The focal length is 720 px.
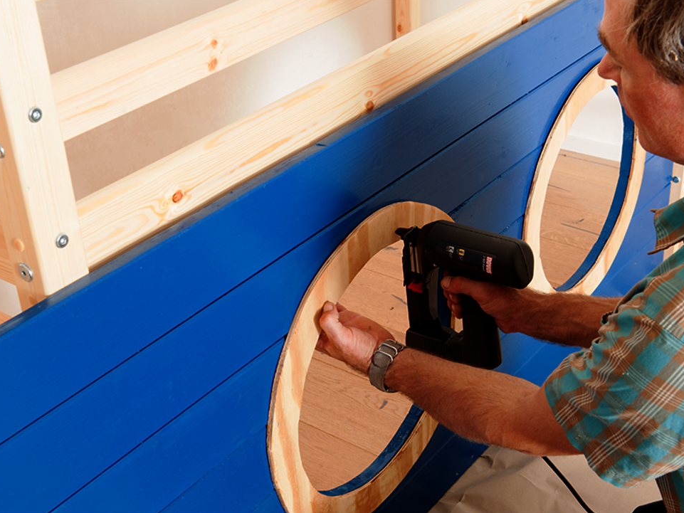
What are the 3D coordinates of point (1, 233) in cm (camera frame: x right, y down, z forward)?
(-42, -3, 88)

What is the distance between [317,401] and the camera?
2.38m

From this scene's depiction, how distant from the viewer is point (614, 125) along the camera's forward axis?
12.7 feet

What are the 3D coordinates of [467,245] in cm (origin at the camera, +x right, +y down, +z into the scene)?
(22, -2, 125)

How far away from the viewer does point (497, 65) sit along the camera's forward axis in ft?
4.84

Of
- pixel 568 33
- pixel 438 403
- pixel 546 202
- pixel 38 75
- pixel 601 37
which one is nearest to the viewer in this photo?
pixel 38 75

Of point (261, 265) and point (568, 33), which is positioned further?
point (568, 33)

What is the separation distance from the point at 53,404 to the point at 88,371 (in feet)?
0.19

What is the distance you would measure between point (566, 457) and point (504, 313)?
0.95m

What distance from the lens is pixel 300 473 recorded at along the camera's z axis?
4.39 feet

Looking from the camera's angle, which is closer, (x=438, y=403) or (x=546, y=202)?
(x=438, y=403)

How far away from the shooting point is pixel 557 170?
3741 mm

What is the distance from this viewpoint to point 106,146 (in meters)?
2.21

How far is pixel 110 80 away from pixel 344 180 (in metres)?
0.44

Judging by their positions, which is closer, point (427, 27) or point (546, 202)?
point (427, 27)

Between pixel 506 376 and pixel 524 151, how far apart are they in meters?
0.68

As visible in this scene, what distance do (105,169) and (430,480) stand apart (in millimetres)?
1338

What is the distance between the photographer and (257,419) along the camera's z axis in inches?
47.4

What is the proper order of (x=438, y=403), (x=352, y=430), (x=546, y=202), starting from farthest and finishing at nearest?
(x=546, y=202)
(x=352, y=430)
(x=438, y=403)

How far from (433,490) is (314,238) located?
101 cm

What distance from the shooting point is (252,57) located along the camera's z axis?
2521 millimetres

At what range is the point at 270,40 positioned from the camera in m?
1.16

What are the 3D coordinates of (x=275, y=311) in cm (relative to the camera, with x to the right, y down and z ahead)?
(-11, 9, 117)
